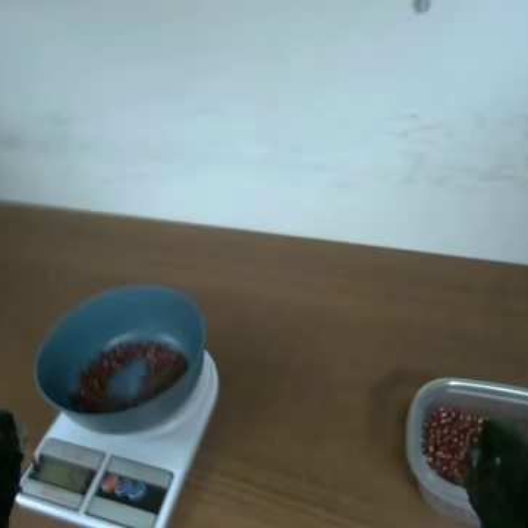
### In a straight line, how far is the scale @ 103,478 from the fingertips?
about 41.5 cm

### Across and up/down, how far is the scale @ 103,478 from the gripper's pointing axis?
14.1 cm left; 30.0 cm down

